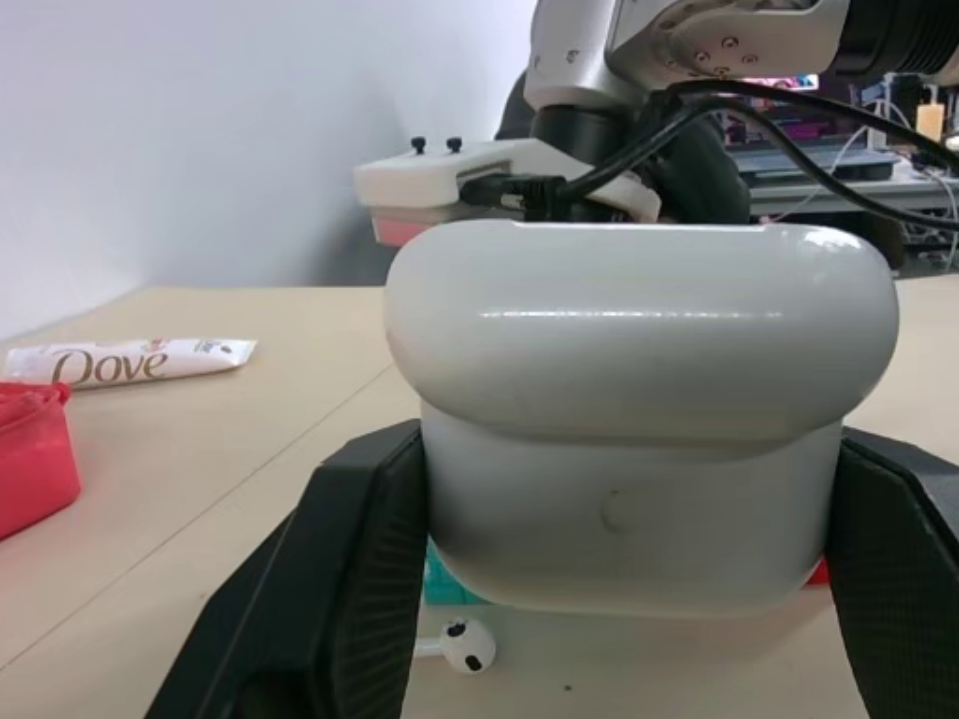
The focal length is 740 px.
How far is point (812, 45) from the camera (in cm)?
26.1
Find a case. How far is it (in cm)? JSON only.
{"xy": [640, 415], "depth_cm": 7.7}
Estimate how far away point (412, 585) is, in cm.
8.3
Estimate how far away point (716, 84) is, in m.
0.284
